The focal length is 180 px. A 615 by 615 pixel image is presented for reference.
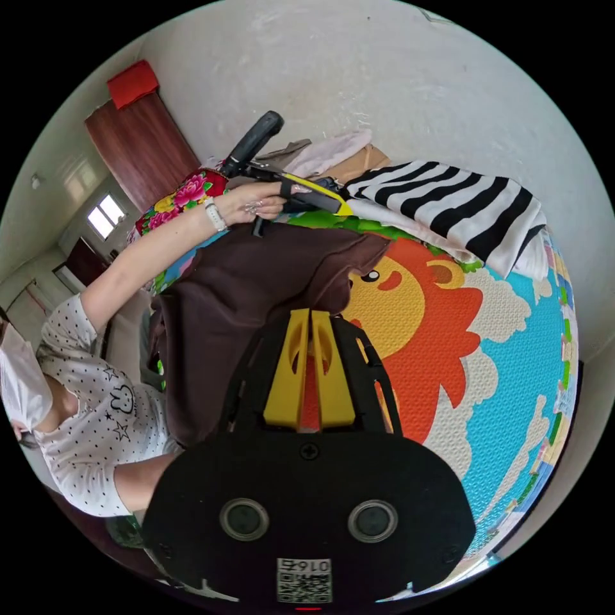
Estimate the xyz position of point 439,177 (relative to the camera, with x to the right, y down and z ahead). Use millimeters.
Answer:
(429, -456, 406)

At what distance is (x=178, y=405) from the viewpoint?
36.2 centimetres

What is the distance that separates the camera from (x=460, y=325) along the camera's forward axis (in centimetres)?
26.2

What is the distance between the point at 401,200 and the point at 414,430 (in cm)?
48.2

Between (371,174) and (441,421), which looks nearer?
(441,421)

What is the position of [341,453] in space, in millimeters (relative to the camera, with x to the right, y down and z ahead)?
(9, 43, 45)

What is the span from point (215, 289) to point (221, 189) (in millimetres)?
1135

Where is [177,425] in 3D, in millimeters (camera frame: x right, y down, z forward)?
(-332, 275, 327)

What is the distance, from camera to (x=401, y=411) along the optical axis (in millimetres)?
227

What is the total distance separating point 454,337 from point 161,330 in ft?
2.83

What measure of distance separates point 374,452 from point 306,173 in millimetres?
788

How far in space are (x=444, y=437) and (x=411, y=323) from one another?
0.20 m

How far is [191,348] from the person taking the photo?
1.533 feet

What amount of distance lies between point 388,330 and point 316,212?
591 millimetres

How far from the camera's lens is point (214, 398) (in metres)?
0.36

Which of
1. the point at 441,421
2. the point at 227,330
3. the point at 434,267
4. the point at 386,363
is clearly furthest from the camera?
the point at 227,330

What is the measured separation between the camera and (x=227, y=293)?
1.712 feet

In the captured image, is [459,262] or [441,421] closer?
[441,421]

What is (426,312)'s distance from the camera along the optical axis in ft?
0.99

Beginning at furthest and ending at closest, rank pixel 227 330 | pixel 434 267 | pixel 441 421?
pixel 227 330 → pixel 434 267 → pixel 441 421

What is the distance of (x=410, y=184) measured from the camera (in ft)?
1.32

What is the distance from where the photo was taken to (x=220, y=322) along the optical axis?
18.64 inches
